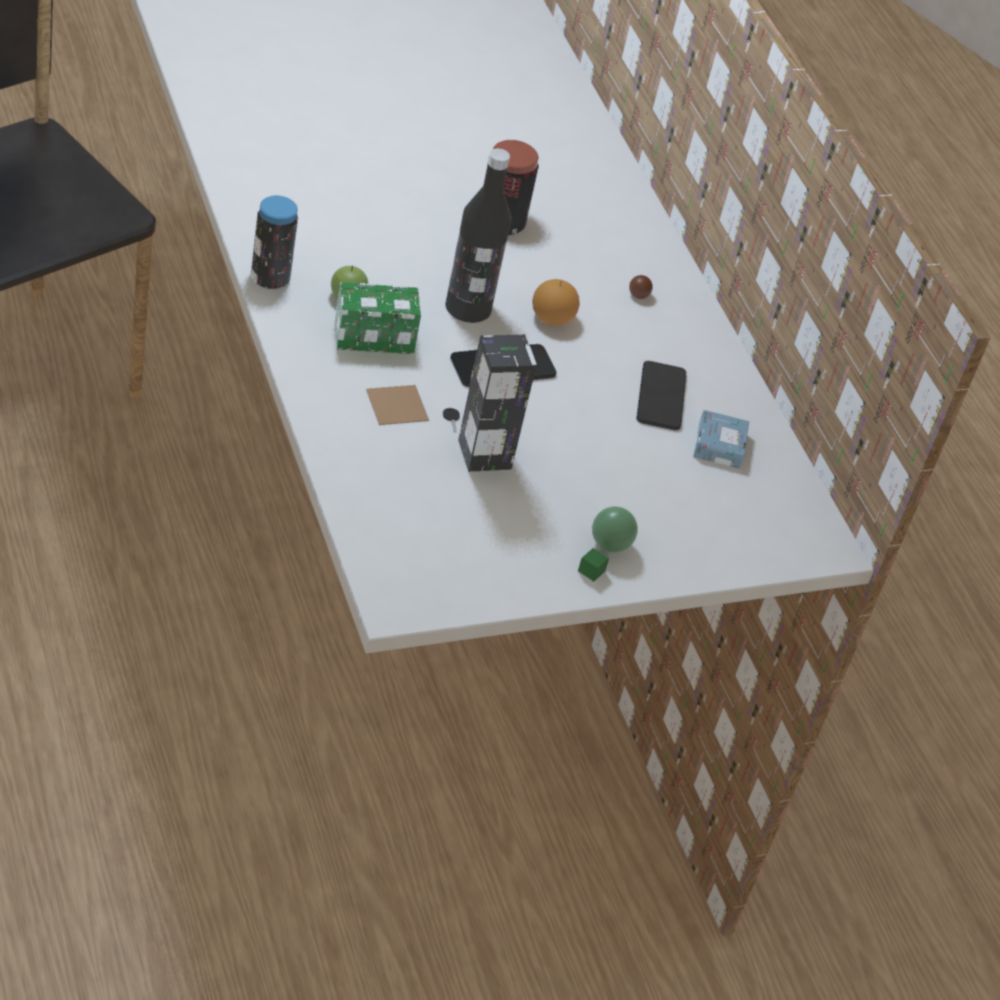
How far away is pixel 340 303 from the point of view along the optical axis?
129.63 inches

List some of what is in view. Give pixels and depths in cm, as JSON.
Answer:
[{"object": "phone", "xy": [661, 395], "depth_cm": 335.6}]

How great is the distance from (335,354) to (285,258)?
177 mm

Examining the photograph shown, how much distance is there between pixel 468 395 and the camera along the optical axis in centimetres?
314.9

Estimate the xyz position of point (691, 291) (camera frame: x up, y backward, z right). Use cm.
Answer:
(34.6, -356.8, 31.8)

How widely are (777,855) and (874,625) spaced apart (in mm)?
664

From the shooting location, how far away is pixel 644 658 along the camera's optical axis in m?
4.02

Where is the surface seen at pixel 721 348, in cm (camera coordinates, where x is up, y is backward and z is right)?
(24.5, -347.6, 35.8)

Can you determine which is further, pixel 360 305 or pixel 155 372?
pixel 155 372

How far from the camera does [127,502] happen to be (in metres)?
4.32

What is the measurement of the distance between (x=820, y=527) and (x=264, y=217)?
969 millimetres

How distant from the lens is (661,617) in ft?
12.87

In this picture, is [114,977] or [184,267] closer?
[114,977]

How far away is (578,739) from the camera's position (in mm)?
4087

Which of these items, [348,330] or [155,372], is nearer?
[348,330]

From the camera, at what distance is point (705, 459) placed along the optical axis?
10.754 feet

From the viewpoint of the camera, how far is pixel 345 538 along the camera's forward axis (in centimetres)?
303.6

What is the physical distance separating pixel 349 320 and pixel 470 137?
63.9 centimetres
